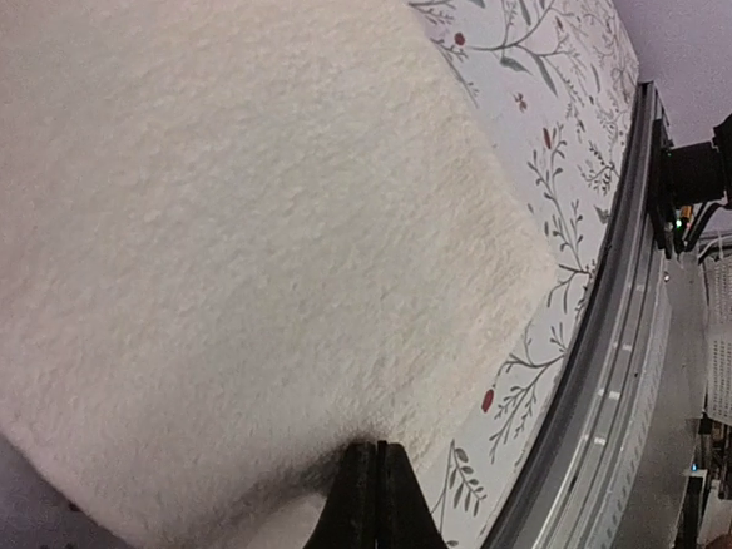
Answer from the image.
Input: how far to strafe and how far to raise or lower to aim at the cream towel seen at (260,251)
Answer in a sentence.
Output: The offset is 2.2 centimeters left and 5.2 centimeters up.
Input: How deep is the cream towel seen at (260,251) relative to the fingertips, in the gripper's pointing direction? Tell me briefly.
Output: Still 0.9 centimeters.
